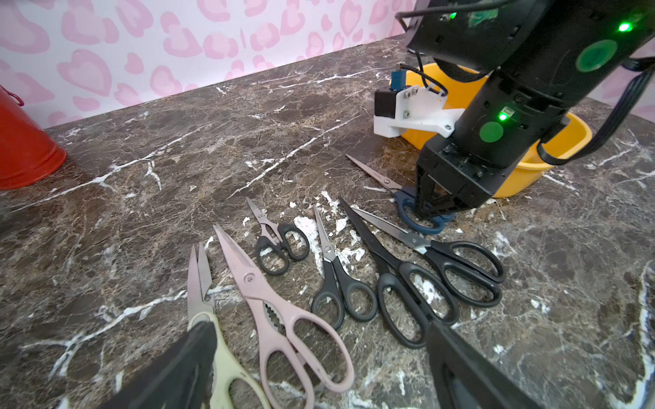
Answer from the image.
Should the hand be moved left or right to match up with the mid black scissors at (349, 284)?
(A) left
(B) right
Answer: (B)
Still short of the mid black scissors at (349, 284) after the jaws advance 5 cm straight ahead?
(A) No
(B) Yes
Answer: (B)
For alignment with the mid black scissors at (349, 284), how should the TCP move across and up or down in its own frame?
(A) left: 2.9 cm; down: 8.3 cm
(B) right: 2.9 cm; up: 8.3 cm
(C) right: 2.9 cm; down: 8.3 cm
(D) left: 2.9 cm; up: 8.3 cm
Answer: (C)
